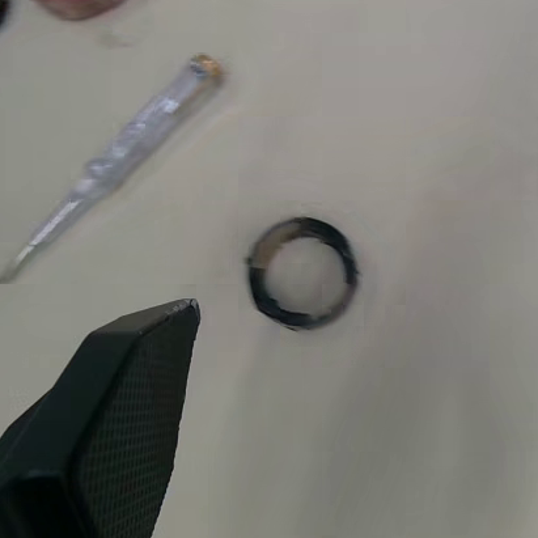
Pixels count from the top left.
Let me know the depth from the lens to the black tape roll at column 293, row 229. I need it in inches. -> 8.2 in
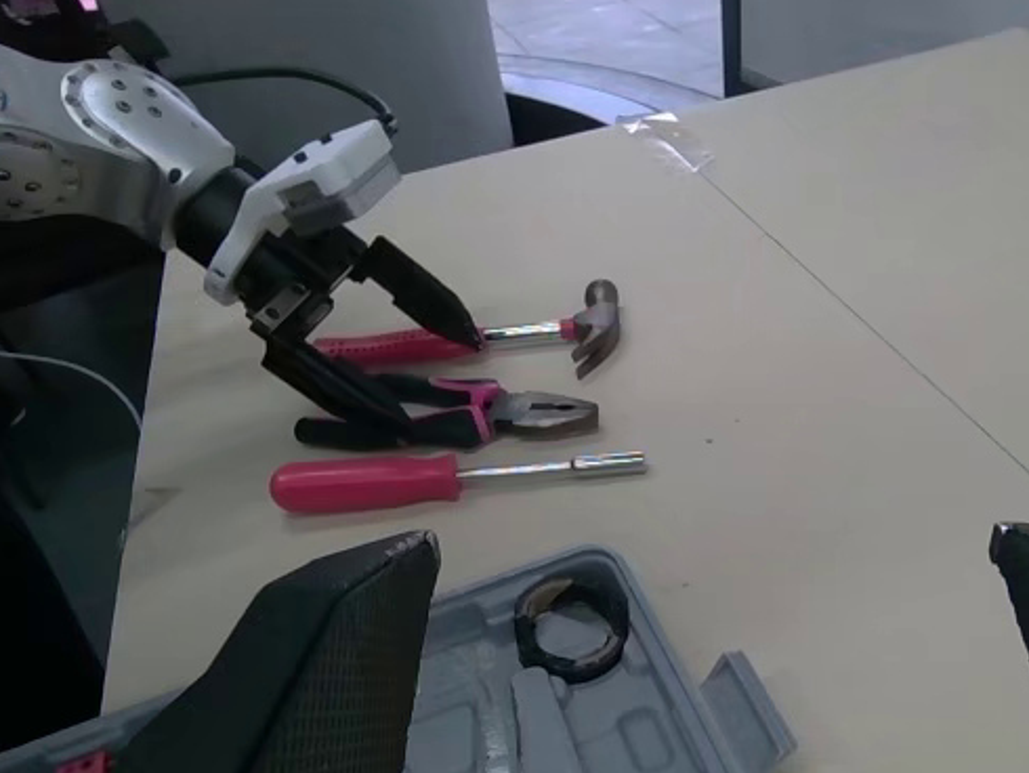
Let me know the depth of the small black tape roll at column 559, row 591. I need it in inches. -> 12.9 in
